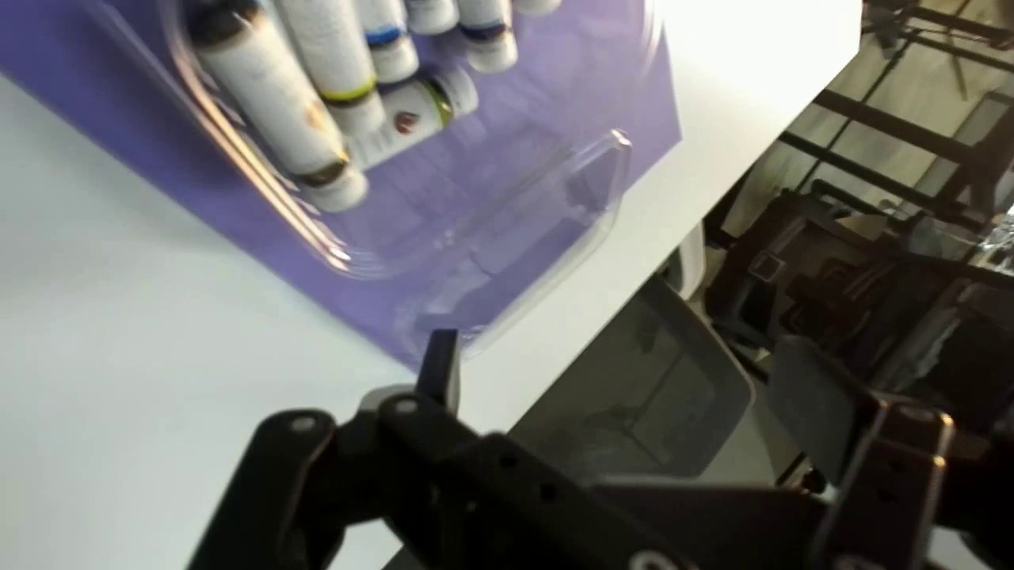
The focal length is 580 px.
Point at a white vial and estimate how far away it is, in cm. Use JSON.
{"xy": [487, 44], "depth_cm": 25.8}
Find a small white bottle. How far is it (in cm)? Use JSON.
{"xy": [438, 97], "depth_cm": 25.9}
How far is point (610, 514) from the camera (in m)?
0.078
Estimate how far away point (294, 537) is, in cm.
8.3
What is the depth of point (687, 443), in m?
0.701
